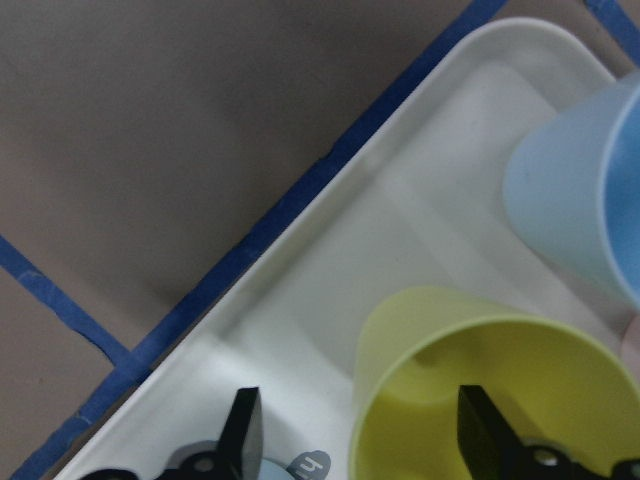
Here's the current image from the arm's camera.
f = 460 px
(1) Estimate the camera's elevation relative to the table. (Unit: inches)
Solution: 7.5 inches
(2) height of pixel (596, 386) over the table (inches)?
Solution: 2.3 inches
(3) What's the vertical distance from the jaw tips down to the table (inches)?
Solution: 1.5 inches
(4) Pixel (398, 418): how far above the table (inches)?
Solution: 0.9 inches
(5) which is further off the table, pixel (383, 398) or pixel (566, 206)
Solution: pixel (566, 206)
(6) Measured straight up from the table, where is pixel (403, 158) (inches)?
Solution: 0.0 inches
